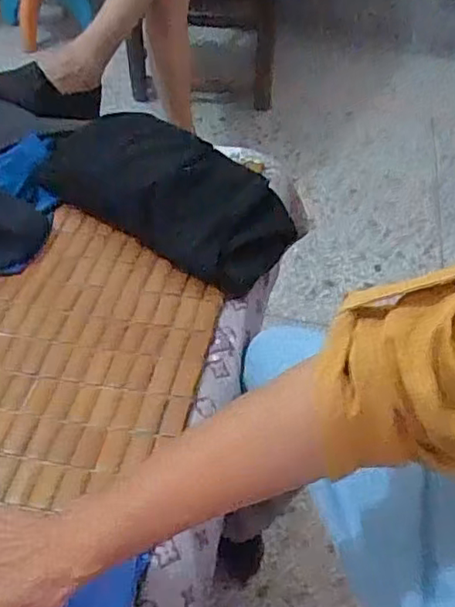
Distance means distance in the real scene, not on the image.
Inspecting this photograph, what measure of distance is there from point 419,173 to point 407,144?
0.109 meters

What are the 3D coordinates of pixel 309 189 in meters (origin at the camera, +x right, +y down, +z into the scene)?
(0.212, -0.296, 1.572)

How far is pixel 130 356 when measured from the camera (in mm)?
586

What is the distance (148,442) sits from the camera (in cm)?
52.2

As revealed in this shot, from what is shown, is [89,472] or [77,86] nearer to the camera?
[89,472]

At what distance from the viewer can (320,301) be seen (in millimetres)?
1260

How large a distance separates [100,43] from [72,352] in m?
0.992

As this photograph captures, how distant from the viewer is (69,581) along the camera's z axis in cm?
36.4

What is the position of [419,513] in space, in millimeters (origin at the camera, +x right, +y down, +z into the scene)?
(135, 148, 427)

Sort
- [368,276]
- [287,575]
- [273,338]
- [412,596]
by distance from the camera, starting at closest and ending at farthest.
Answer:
[412,596] < [273,338] < [287,575] < [368,276]

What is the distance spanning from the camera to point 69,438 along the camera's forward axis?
53.0 cm

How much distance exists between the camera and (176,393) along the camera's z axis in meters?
0.552

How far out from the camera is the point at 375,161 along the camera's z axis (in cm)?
162.0

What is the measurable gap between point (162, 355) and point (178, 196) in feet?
0.608

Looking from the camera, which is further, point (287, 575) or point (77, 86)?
point (77, 86)

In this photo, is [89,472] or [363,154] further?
[363,154]

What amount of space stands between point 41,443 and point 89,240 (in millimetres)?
263

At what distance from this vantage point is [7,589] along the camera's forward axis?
363 millimetres

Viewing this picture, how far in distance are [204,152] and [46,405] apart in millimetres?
350

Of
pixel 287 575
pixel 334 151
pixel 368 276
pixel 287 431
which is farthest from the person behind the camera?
pixel 334 151

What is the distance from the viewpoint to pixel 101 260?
67.7cm

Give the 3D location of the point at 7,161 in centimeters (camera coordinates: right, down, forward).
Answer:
(-27.3, -17.6, 75.5)

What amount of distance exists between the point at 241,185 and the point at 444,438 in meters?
0.460
